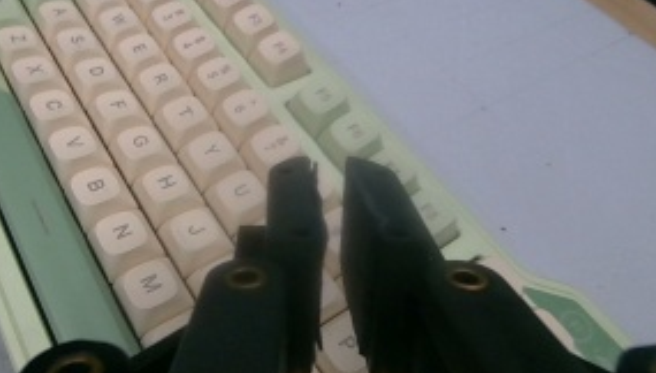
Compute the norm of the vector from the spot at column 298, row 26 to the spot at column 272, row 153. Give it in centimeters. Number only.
13
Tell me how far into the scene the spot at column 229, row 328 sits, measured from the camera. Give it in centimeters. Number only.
6
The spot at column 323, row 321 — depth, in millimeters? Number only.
141
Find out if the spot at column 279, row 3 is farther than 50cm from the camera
No.
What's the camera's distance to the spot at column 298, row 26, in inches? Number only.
11
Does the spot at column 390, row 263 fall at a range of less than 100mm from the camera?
Yes.
